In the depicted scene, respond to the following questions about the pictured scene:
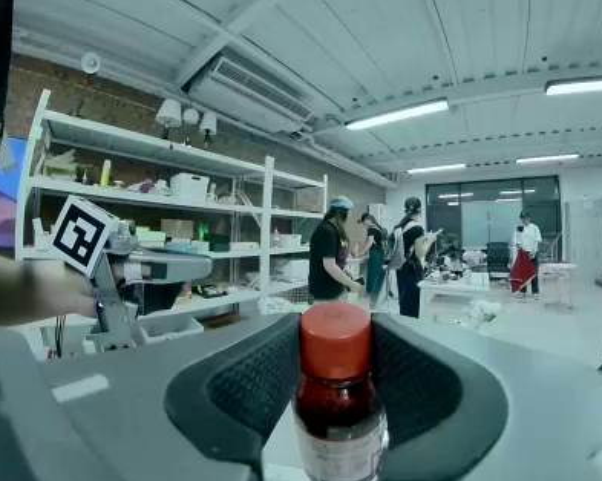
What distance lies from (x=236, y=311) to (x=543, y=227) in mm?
6074

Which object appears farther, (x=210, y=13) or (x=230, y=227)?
(x=230, y=227)

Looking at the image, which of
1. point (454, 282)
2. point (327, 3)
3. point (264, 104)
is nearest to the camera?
point (327, 3)

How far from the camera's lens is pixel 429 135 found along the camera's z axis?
10.711ft

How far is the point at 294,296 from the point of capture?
128.81 inches

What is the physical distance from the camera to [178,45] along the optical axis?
63.57 inches

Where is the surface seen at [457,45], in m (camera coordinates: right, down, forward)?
(1.325, -1.668, 1.269)

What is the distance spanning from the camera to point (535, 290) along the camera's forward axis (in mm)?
2878

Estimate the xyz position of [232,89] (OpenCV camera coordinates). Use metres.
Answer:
(-0.734, -1.450, 1.977)

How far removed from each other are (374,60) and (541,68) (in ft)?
5.92

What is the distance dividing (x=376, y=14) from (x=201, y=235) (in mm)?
2391

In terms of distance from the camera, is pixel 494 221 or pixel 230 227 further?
pixel 494 221

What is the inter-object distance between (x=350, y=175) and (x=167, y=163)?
11.675ft

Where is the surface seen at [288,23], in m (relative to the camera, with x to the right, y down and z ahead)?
(-0.168, -1.705, 1.373)

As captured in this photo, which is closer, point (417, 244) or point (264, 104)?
point (417, 244)

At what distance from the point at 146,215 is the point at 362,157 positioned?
418.7cm

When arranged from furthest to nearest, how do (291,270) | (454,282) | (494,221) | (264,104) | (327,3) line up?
(494,221) → (291,270) → (264,104) → (454,282) → (327,3)

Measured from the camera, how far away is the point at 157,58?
5.856 feet

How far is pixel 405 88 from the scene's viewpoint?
2.09 meters

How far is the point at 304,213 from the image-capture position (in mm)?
2792

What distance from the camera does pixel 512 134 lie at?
2.64 m

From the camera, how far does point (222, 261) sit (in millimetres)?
2754

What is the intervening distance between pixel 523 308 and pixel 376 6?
4.28 metres
